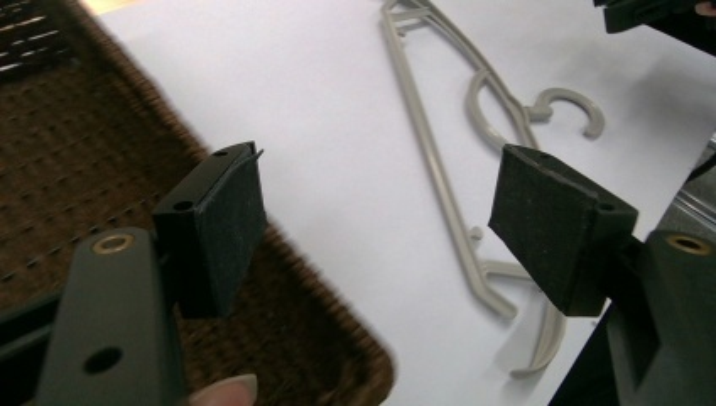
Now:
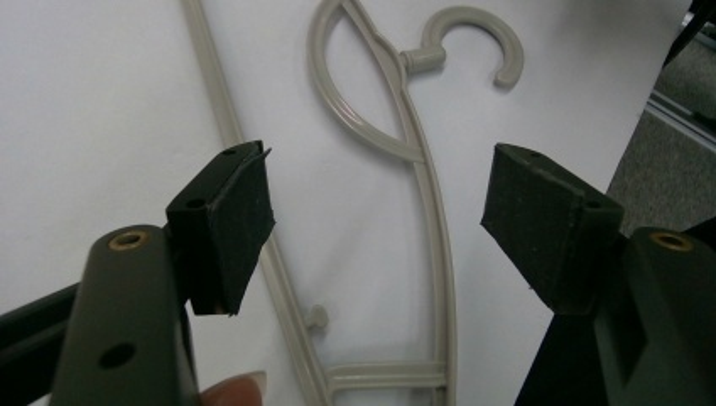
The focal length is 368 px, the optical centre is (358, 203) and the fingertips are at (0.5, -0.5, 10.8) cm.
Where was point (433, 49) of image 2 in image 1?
[544, 108]
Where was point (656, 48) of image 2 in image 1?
[699, 133]
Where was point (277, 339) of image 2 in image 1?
[447, 244]
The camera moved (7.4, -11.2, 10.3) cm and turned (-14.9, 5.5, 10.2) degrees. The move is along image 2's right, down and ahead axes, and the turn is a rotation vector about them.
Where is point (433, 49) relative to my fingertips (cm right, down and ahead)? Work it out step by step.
Same point in image 1: (544, 108)
Lens distortion: small
With the camera's turn undone = (544, 108) rotated by (14.9, -5.5, -10.2) degrees = (491, -29)
Disparity in y = -29 - 49 = -78 px
Pixels from centre = -29 - 203 = -232 px
Depth = (focal length * move down - pixels from centre * move ahead) / disparity = (368 * (-11.2) - (-232) * 10.3) / (-78) = (-4121.6 - (-2389.6)) / (-78) = -1732 / (-78) = 22.2 cm
Right of the camera = (x - centre x) * depth / focal length = (433 - 358) * 22.2 / 368 = 4.5 cm
Down from the camera = (y - centre y) * depth / focal length = (49 - 203) * 22.2 / 368 = -9.3 cm
Offset = (right, down, depth) - fingertips = (4.5, -9.3, 22.2) - (0.5, -0.5, 10.8) = (4.0, -8.8, 11.4) cm
Would closing now pinch that exact spot? no
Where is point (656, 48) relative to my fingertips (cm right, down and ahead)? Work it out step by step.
Same point in image 1: (699, 133)
Lens distortion: small
With the camera's turn undone = (699, 133) rotated by (14.9, -5.5, -10.2) degrees = (644, -23)
Disparity in y = -23 - 48 = -71 px
Pixels from centre = -23 - 203 = -226 px
Depth = (focal length * move down - pixels from centre * move ahead) / disparity = (368 * (-11.2) - (-226) * 10.3) / (-71) = (-4121.6 - (-2327.8)) / (-71) = -1793.8 / (-71) = 25.3 cm
Right of the camera ≈ 20.7 cm
Down from the camera ≈ -10.7 cm
Offset = (right, down, depth) - fingertips = (20.7, -10.7, 25.3) - (0.5, -0.5, 10.8) = (20.2, -10.2, 14.5) cm
Would closing now pinch that exact spot? no
